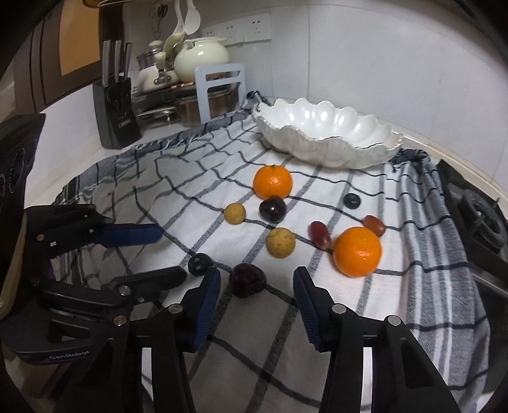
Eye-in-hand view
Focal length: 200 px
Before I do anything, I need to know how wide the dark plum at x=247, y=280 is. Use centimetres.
2.9 centimetres
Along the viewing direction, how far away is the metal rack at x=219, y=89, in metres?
0.432 metres
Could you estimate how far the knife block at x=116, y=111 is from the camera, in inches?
15.0 inches
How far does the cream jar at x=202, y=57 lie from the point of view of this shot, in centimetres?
36.3 centimetres
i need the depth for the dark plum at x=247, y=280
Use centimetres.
14.1 centimetres
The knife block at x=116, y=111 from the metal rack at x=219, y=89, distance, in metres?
0.301 metres
